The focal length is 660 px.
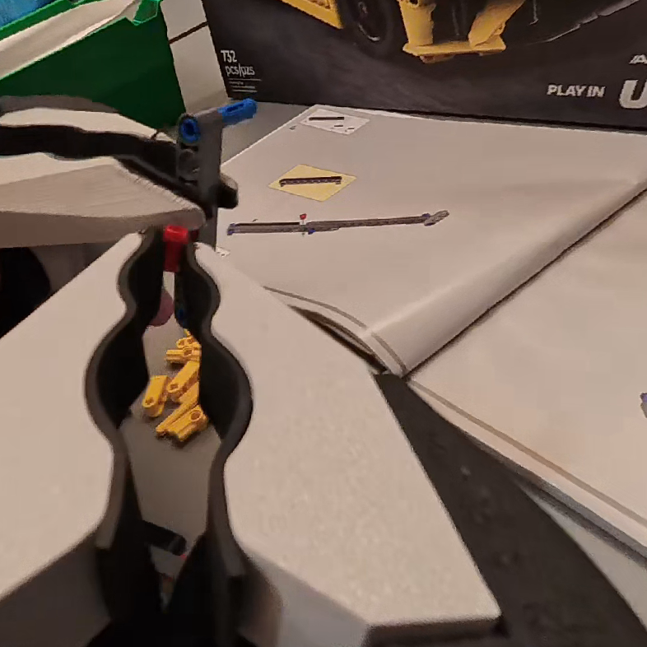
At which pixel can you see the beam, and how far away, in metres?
(205, 165), 0.147 metres

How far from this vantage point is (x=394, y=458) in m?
0.086

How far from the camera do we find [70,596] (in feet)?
0.210

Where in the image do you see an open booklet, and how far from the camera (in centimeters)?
(586, 340), 28.8 centimeters

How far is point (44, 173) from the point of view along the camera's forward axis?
5.93 inches

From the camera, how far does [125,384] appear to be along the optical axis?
0.100 m

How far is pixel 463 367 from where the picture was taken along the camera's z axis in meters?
0.289

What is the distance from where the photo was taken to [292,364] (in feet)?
0.324

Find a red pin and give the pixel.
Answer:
(173, 246)
